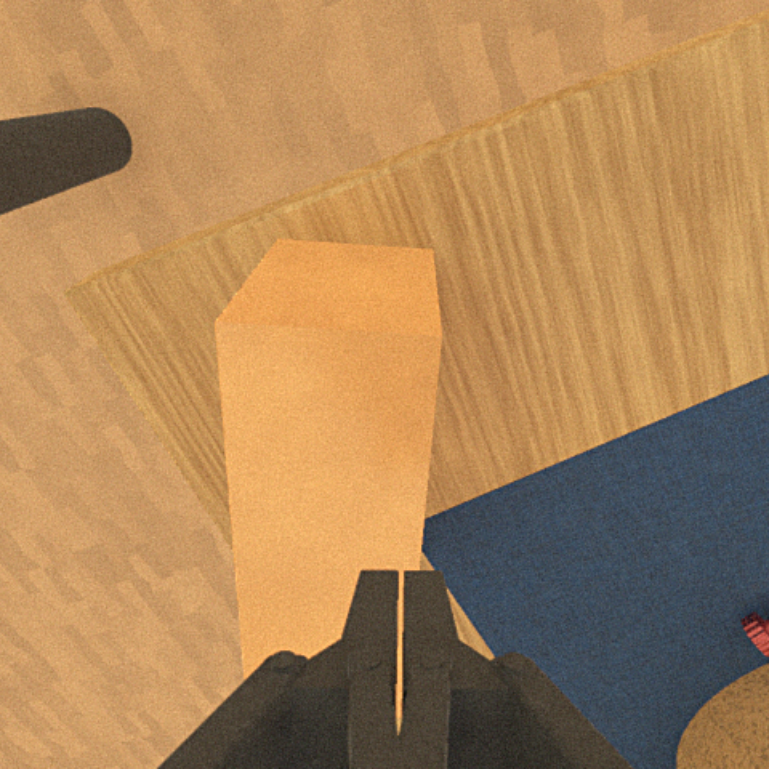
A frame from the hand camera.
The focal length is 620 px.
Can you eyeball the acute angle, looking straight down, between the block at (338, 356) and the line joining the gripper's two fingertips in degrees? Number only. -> 87
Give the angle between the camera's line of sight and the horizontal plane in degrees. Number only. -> 62
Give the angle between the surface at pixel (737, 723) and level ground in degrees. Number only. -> 82
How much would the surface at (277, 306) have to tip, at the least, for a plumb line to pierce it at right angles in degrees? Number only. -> 90
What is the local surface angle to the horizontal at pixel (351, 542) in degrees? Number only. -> 0
